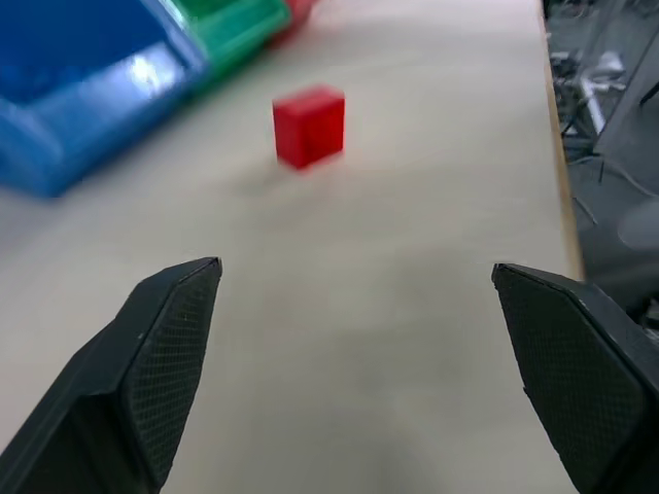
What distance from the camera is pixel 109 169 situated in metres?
0.215

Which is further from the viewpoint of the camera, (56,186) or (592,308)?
(56,186)

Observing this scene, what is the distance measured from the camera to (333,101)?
198 millimetres

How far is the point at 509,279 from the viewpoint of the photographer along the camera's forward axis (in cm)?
9.5

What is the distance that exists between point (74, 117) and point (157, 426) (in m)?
0.151

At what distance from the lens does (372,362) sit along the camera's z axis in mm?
120

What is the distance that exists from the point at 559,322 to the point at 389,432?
0.051 meters

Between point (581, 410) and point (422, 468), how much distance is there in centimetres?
4.1

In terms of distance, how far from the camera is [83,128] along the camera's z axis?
0.168 meters

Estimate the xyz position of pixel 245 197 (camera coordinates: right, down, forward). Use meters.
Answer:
(-0.039, -0.024, 0.196)

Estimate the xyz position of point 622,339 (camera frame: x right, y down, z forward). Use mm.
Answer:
(46, 14, 63)

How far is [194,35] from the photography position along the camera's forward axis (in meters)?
0.229

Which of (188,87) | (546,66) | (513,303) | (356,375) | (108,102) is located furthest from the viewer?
(546,66)

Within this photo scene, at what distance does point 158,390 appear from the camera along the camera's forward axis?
65 mm

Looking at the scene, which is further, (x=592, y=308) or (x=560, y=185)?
(x=560, y=185)

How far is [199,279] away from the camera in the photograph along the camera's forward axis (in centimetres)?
8.5

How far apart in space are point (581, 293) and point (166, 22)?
0.242 metres

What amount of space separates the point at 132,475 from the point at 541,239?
16.1 cm

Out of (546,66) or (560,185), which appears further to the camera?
(546,66)

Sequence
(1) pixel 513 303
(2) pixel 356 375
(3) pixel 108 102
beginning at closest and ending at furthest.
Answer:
(1) pixel 513 303
(2) pixel 356 375
(3) pixel 108 102

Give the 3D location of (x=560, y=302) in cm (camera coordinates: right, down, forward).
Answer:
(4.3, 1.0, 7.5)

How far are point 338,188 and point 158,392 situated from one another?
148 mm

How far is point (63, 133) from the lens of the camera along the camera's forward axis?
159 mm
